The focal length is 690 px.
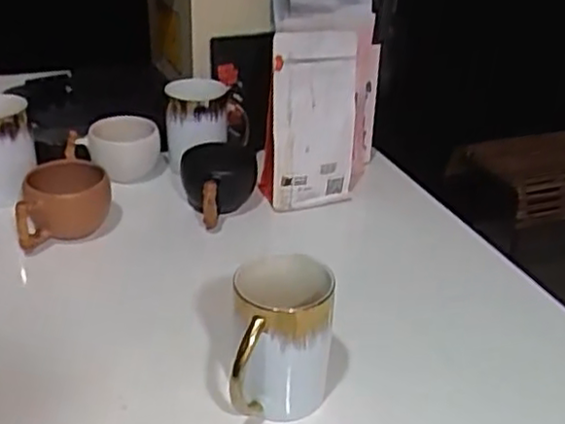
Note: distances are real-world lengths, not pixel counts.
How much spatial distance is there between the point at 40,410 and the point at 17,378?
4.8 centimetres

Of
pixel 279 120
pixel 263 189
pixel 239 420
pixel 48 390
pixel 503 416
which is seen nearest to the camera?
pixel 239 420

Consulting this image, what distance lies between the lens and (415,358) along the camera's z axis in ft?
2.343

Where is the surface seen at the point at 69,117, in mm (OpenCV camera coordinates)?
(-267, -119, 881)

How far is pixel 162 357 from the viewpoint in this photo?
58.3 centimetres

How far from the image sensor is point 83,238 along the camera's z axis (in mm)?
723

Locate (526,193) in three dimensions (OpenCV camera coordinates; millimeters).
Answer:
(723, -56, 2010)

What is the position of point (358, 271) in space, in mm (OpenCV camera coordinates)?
(85, 67, 769)

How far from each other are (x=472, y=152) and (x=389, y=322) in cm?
157.7

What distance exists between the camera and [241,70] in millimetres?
891

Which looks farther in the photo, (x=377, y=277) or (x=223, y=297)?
(x=377, y=277)

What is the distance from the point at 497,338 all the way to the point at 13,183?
20.83 inches

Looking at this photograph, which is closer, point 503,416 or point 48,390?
point 48,390

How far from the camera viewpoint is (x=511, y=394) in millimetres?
652

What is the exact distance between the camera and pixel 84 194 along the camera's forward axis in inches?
26.32

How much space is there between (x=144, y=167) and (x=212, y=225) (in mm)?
140

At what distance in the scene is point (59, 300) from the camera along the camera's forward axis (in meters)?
0.664

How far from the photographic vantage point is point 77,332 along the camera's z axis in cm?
62.8

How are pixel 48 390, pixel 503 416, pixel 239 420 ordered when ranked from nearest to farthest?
pixel 239 420 → pixel 48 390 → pixel 503 416

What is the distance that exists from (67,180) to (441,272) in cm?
39.6

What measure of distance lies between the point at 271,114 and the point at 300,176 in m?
0.078

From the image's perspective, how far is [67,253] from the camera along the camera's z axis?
0.699 metres

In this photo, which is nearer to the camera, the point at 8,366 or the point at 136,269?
the point at 8,366
